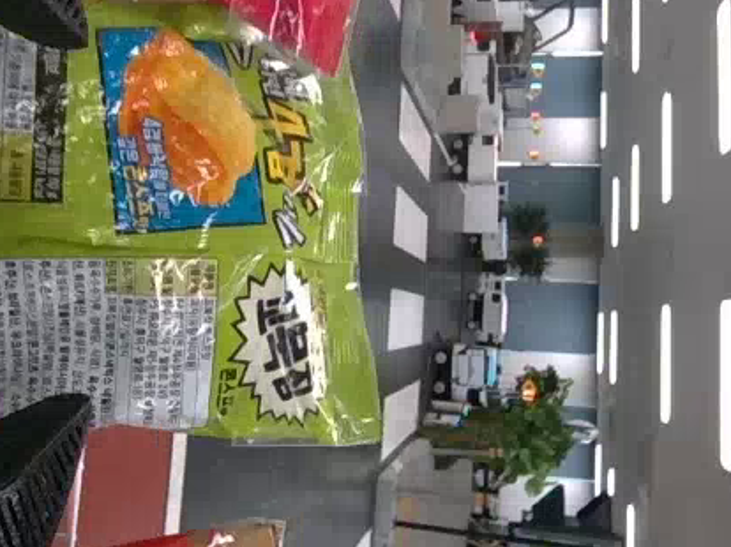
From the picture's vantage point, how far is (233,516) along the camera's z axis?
3.124m

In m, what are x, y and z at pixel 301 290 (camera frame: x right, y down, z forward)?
(-0.022, 0.005, 0.241)

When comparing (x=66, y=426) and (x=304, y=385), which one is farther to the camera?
(x=304, y=385)

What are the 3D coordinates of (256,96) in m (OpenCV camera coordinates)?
(-0.037, -0.062, 0.236)

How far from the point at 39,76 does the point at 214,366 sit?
105 mm

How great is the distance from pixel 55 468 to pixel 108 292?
0.304 ft

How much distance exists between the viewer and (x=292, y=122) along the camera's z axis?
0.796ft

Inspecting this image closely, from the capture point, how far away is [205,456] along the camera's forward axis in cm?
285.5

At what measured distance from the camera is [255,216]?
0.758 ft

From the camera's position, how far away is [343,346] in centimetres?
25.6

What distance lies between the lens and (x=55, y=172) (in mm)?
208

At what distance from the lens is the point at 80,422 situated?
0.476ft

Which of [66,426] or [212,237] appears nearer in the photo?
[66,426]

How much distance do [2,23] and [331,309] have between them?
0.142 m

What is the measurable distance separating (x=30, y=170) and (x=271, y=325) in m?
0.089

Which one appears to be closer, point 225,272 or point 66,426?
point 66,426

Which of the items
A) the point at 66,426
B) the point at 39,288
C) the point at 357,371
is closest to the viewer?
the point at 66,426

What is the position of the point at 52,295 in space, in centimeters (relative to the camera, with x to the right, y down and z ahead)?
(-9.5, 0.7, 21.1)

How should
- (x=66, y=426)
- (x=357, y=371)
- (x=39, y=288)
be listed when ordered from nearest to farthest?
(x=66, y=426) < (x=39, y=288) < (x=357, y=371)

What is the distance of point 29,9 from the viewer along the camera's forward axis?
0.137m

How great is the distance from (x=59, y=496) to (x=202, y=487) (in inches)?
113.53

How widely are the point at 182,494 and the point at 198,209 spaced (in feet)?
8.867

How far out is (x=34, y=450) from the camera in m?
0.124
